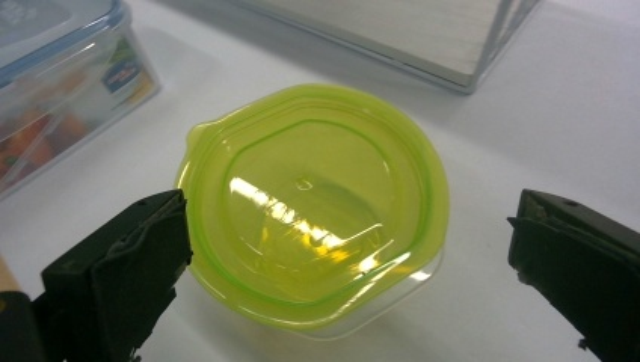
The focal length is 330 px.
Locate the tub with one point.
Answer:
[313, 204]

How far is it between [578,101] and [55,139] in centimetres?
35.3

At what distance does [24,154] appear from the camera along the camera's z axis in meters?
0.207

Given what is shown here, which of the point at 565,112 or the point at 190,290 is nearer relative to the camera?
the point at 190,290

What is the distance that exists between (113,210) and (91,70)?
0.092 meters

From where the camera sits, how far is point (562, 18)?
0.898ft

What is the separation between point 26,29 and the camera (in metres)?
0.199

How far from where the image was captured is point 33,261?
0.618ft

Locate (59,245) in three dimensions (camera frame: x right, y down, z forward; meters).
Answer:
(-0.154, 0.038, 0.193)

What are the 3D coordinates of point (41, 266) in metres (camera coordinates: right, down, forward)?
(-0.159, 0.049, 0.187)

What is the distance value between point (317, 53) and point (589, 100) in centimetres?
19.9

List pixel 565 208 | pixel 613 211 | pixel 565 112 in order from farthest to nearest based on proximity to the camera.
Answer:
pixel 565 112, pixel 613 211, pixel 565 208

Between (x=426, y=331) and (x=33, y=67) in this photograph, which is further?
(x=33, y=67)

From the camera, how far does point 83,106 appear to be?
0.720ft

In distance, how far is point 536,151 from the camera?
0.202 metres

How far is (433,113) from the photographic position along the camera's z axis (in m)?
0.226

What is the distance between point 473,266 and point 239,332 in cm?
12.2

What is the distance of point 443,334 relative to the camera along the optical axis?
15.1 cm
